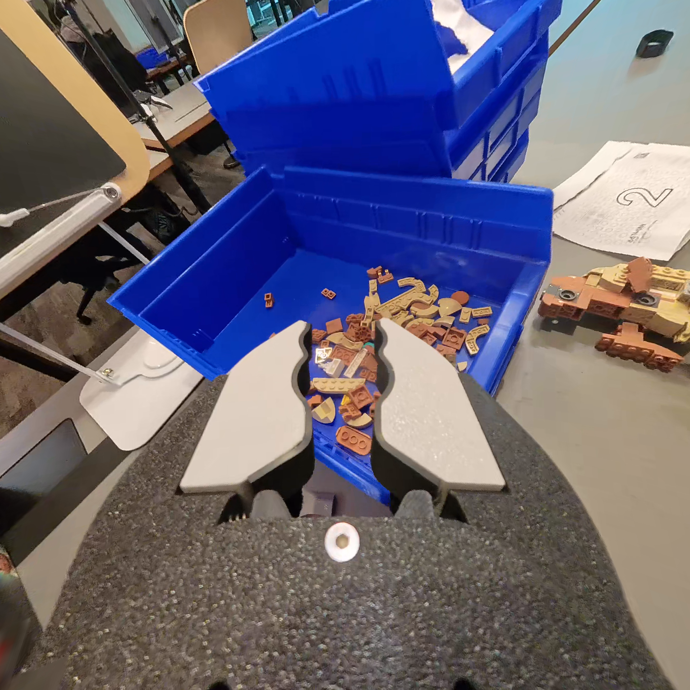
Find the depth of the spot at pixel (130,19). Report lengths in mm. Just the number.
4686
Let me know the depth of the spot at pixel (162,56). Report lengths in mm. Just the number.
2832
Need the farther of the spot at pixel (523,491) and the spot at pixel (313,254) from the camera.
spot at pixel (313,254)
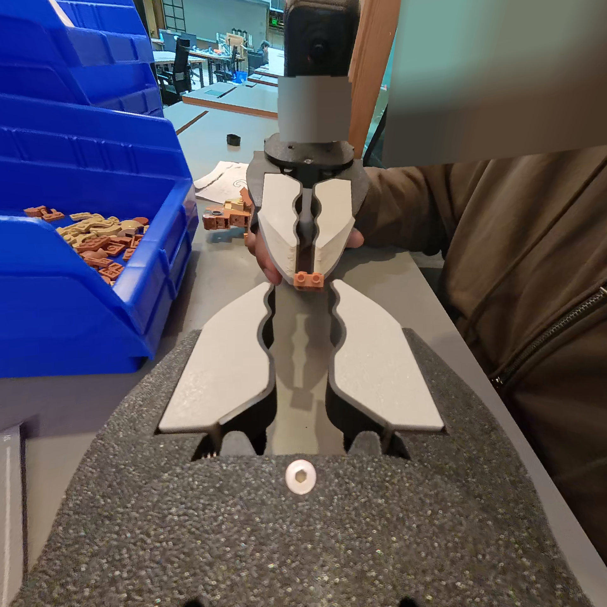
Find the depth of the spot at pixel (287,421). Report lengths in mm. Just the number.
184
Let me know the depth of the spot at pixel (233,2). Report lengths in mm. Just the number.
4523
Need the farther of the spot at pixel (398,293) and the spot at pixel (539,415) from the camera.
spot at pixel (398,293)
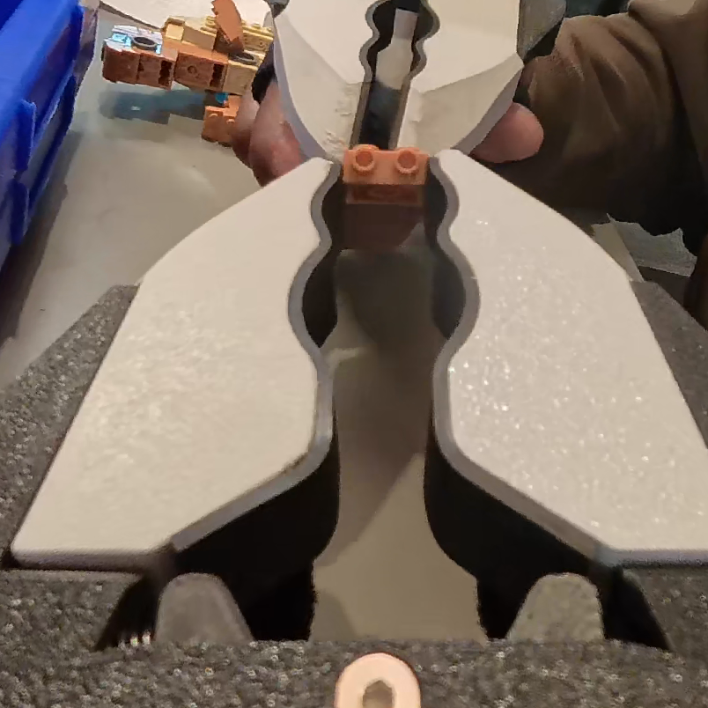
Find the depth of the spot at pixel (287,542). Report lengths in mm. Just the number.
77
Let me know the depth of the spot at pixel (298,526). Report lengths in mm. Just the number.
77
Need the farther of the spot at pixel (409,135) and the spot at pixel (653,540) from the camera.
spot at pixel (409,135)
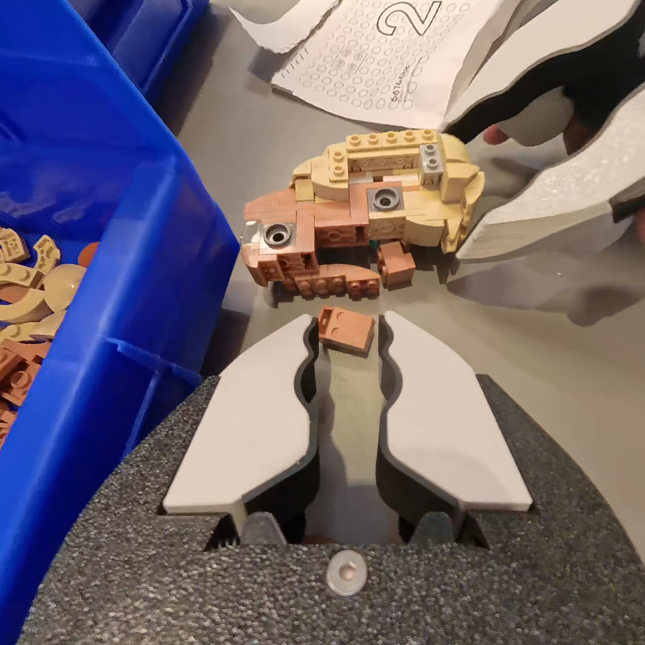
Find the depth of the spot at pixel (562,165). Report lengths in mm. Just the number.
116
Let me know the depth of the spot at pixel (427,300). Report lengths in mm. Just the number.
169
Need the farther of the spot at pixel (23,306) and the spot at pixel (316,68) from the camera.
spot at pixel (316,68)
